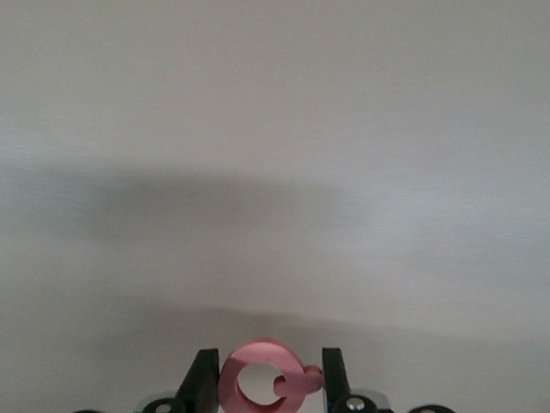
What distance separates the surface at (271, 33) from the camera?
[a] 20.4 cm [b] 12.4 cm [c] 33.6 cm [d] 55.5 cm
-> [a]
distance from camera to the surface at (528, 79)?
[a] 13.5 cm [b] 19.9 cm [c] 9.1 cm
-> [b]
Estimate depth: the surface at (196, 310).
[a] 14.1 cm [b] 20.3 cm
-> [b]
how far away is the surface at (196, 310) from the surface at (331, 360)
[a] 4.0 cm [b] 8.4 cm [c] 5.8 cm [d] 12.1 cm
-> [b]
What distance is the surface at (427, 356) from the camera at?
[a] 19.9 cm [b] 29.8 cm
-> [a]
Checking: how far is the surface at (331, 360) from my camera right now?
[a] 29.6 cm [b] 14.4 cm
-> [b]
